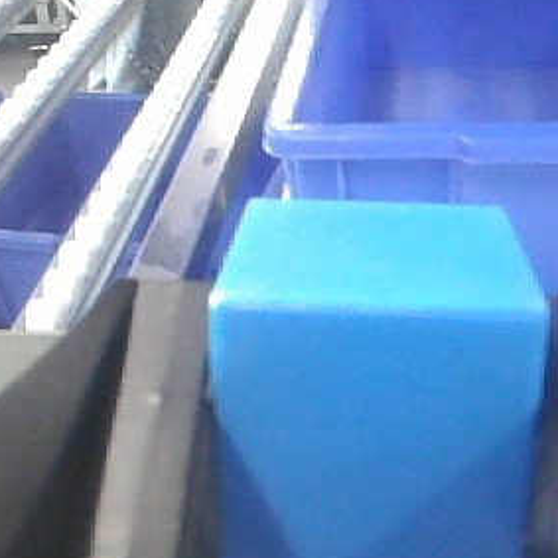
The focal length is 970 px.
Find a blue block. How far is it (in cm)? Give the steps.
Pixel: (379, 312)
Edges: (211, 394), (540, 403)
Apparent size = sqrt((540 - 211)^2 + (403 - 394)^2) = 329 px
Physical size ≈ 3.3 cm
Distance = focal length * physical size / apparent size = 970 * 3.3 / 329 = 9.7 cm
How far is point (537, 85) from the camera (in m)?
0.966
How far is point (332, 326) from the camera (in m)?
0.093
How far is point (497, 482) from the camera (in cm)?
10.0
